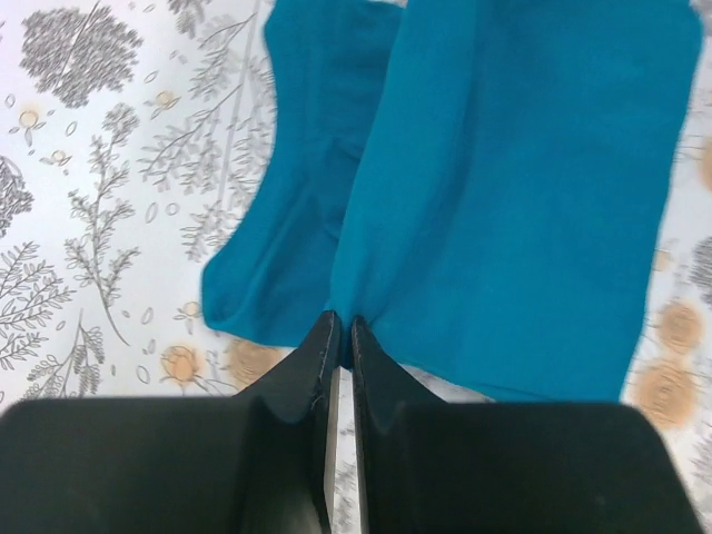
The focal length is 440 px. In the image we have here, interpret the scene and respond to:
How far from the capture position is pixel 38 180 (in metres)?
0.231

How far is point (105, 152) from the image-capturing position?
235mm

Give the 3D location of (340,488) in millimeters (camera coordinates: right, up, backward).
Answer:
(-3, -118, -235)

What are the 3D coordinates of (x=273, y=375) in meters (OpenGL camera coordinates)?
(-0.015, -0.022, -0.091)

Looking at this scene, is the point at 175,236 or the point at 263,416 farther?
the point at 175,236

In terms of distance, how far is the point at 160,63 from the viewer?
0.240 m

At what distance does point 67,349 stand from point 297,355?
0.604 ft

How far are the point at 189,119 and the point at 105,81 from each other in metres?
0.050

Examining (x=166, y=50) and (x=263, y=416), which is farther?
(x=166, y=50)

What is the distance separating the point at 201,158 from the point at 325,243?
0.270 feet

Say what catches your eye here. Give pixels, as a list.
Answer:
- cloth (512,189)

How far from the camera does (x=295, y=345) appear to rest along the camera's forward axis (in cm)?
23.3

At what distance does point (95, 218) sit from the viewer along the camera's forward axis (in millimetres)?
232

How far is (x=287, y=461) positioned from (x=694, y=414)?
30.1 cm

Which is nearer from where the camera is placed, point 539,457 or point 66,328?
point 539,457

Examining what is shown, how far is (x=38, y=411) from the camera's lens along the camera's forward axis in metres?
0.033

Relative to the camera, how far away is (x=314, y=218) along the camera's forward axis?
0.781 ft

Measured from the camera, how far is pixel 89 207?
0.762 ft
